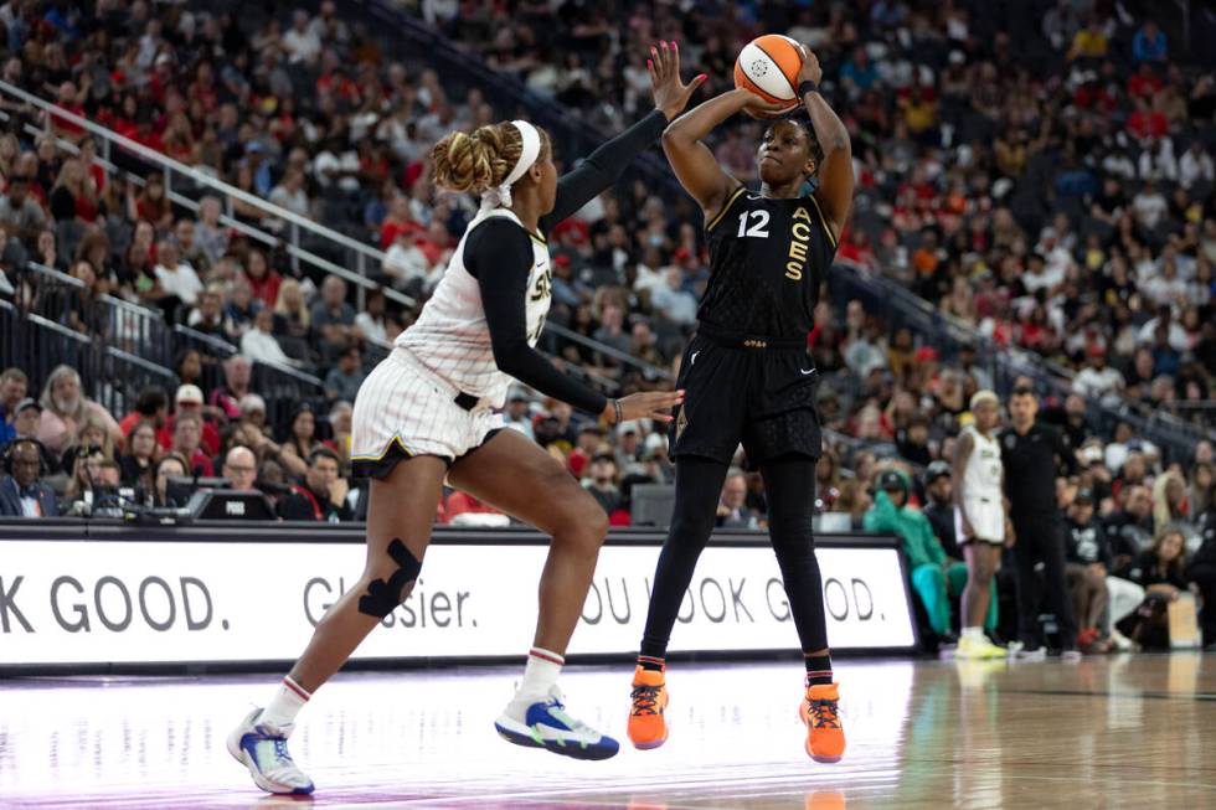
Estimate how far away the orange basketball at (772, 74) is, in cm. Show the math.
Endpoints: (771, 33), (771, 115)
Real size ≈ 30.3 cm
Size in the image = 115 - 33 = 82 px
Focal length ≈ 1950 px
Distance = focal length × real size / size in the image = 1950 × 30.3 / 82 = 720.5 cm
